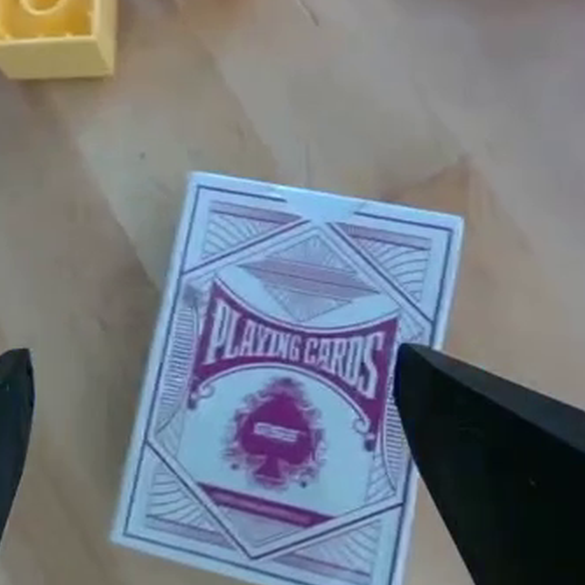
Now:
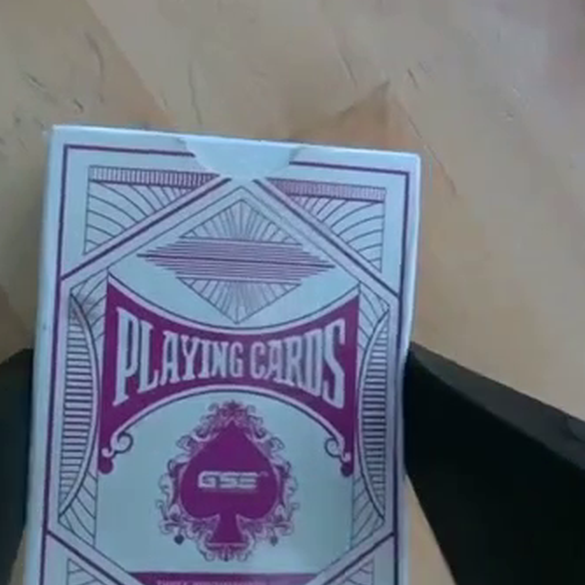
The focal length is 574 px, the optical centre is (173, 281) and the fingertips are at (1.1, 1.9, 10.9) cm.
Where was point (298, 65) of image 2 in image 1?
[394, 141]
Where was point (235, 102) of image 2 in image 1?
[340, 168]
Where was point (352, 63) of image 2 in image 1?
[441, 141]
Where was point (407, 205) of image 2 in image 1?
[448, 254]
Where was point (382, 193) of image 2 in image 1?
[428, 243]
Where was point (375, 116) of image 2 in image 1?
[458, 180]
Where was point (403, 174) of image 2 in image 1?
[447, 230]
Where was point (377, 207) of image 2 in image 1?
[422, 253]
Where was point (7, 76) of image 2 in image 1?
[175, 148]
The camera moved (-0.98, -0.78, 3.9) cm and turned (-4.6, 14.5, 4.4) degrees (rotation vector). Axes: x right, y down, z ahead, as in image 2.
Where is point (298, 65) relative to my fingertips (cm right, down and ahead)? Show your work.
Same point in image 1: (394, 141)
Lens distortion: small
Without the rotation = (394, 141) rotated by (4.6, -14.5, -4.4) degrees = (230, 90)
Parallax in x = 230 − 298 = -68 px
Pixels from centre = 230 − 173 = 57 px
Depth = (focal length × move right − pixels from centre × move ahead) ÷ parallax = (574 × (-0.98) − 57 × 3.9) ÷ (-68) = (-562.52 − 222.3) ÷ (-68) = -784.82 ÷ (-68) = 11.5 cm
Right of the camera = (x − centre x) × depth ÷ focal length = (298 − 173) × 11.5 ÷ 574 = 2.5 cm
Down from the camera = (y − centre y) × depth ÷ focal length = (65 − 281) × 11.5 ÷ 574 = -4.3 cm
Offset = (right, down, depth) − fingertips = (2.5, -4.3, 11.5) − (1.1, 1.9, 10.9) = (1.4, -6.2, 0.6) cm
Is that point where the fingertips would close? no
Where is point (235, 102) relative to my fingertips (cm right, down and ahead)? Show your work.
Same point in image 1: (340, 168)
Lens distortion: small
Without the rotation = (340, 168) rotated by (4.6, -14.5, -4.4) degrees = (181, 118)
Parallax in x = 181 − 235 = -54 px
Pixels from centre = 181 − 173 = 8 px
Depth = (focal length × move right − pixels from centre × move ahead) ÷ parallax = (574 × (-0.98) − 8 × 3.9) ÷ (-54) = (-562.52 − 31.2) ÷ (-54) = -593.72 ÷ (-54) = 11.0 cm
Right of the camera = (x − centre x) × depth ÷ focal length = (235 − 173) × 11.0 ÷ 574 = 1.2 cm
Down from the camera = (y − centre y) × depth ÷ focal length = (102 − 281) × 11.0 ÷ 574 = -3.4 cm
Offset = (right, down, depth) − fingertips = (1.2, -3.4, 11.0) − (1.1, 1.9, 10.9) = (0.1, -5.3, 0.1) cm
Is that point where the fingertips would close? no
